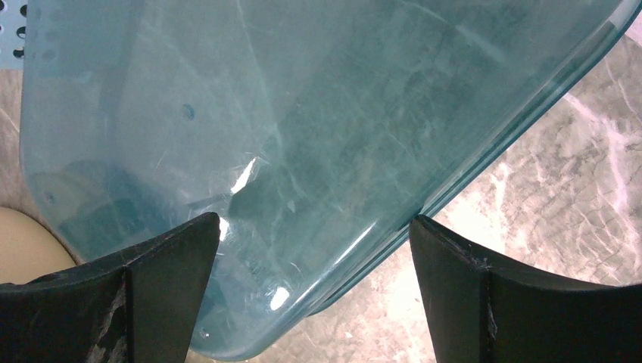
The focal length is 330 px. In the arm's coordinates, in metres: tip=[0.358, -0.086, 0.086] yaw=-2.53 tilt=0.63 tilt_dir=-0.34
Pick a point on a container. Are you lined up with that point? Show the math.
Container: at (303, 116)
Going straight down, the gripper lands at: (363, 169)
Gap right in the image: about -0.041 m
Gap up in the image: about 0.031 m
Image right, in the arm's axes = (cos(yaw), sin(yaw)) = (cos(-2.53), sin(-2.53)) = (-0.819, -0.574)
Image up, in the arm's axes = (-sin(yaw), cos(yaw)) = (0.574, -0.819)
Move = gap right * image right + gap up * image up = -0.041 * (-0.819, -0.574) + 0.031 * (0.574, -0.819) = (0.051, -0.002) m
Goal = tip + move = (0.358, -0.086) + (0.051, -0.002) = (0.409, -0.088) m
Distance to move = sqrt(0.051^2 + (-0.002)^2) = 0.051 m
Lined up (within 0.02 m)? 0.051 >= 0.02, so no
